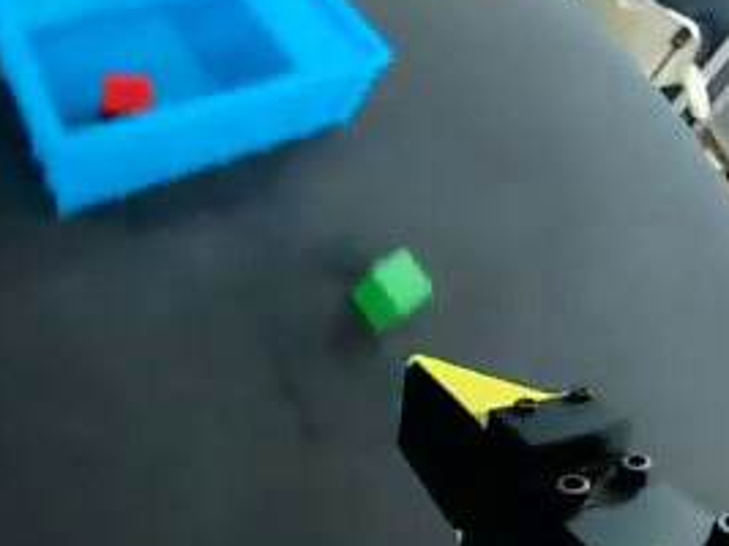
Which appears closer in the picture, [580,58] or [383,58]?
[383,58]

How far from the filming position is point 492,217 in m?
0.438

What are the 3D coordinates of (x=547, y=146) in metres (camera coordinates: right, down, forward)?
(0.177, -0.109, 0.518)

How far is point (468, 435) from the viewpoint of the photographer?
9.1cm

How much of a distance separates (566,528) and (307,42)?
0.396 m

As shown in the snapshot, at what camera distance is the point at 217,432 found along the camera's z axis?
0.279 m

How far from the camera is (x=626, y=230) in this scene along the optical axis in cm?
51.6

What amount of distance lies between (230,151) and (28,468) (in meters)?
0.220

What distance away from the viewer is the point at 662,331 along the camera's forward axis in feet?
1.561

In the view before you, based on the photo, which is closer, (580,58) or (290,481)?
(290,481)

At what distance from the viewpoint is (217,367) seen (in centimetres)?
29.3

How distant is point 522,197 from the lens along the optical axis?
1.525 ft

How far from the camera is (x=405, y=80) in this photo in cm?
47.1

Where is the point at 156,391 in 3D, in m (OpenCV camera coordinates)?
(-0.100, 0.062, 0.273)

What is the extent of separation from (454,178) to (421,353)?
15.0 cm

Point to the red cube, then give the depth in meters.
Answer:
[124, 91], 0.304 meters

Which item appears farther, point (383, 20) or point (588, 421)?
point (383, 20)

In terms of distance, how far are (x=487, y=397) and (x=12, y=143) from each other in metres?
0.315
